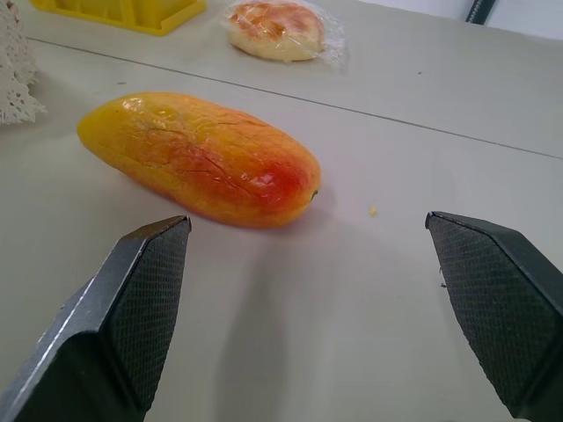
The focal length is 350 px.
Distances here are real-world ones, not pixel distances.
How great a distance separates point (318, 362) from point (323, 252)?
0.160 feet

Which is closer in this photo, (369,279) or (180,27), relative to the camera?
(369,279)

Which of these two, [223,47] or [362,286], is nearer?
[362,286]

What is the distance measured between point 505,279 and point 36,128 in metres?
0.238

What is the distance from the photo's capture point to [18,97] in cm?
19.8

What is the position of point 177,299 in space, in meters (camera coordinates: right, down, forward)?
(-0.025, 0.023, 0.088)

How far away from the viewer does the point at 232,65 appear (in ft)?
0.978

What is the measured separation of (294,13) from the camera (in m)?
0.300

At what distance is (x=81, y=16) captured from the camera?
13.01 inches

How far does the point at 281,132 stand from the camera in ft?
0.531

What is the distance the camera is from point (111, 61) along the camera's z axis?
0.910 ft

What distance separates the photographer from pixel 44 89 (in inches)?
9.16

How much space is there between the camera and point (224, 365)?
11.3 cm

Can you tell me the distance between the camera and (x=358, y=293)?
139 mm

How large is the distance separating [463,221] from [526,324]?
2.9cm

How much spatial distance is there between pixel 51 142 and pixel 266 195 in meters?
0.138

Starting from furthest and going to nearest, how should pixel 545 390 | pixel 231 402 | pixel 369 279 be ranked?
pixel 369 279, pixel 231 402, pixel 545 390

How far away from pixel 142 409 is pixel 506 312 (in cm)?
7.3

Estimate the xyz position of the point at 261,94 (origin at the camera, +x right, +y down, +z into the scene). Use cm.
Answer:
(-1.2, -8.9, 26.7)

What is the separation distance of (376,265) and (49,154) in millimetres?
178

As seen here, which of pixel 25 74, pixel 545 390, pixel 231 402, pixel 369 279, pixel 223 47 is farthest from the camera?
pixel 223 47

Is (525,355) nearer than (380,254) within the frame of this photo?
Yes

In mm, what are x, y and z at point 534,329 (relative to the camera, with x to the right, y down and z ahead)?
(45, 21, 60)
